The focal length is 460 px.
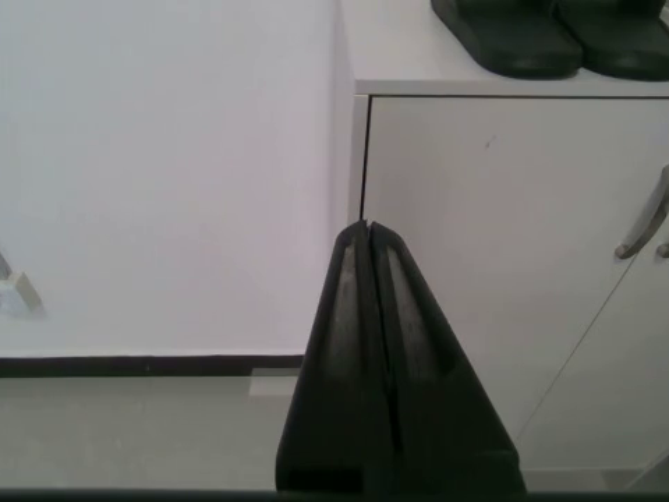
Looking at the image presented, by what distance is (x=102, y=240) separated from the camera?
0.636 m

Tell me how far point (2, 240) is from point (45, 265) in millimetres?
64

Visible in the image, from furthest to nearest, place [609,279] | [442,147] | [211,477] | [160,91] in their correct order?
[211,477] → [160,91] → [609,279] → [442,147]

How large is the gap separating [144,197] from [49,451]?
0.503 m

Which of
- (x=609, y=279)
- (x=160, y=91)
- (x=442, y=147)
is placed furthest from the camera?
(x=160, y=91)

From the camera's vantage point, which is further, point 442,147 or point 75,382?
point 75,382

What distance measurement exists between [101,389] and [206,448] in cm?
23.7

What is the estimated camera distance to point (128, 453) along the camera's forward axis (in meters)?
0.756

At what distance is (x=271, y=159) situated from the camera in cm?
56.4

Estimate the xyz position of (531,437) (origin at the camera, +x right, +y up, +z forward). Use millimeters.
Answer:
(256, -242, 582)

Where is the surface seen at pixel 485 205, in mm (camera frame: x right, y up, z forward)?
(104, 31, 312)

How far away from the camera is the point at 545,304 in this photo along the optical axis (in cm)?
39.3

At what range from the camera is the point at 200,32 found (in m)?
0.472

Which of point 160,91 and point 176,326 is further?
point 176,326

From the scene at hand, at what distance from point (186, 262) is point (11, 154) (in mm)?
254

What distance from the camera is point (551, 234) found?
1.103ft

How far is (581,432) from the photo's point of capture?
582 mm

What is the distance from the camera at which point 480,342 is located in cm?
42.4

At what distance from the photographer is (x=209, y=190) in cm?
59.0

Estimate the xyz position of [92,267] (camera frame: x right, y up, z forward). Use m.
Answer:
(-0.363, -0.024, 0.666)

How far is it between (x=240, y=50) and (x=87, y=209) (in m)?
0.304

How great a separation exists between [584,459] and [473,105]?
24.17 inches

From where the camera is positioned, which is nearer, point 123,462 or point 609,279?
point 609,279
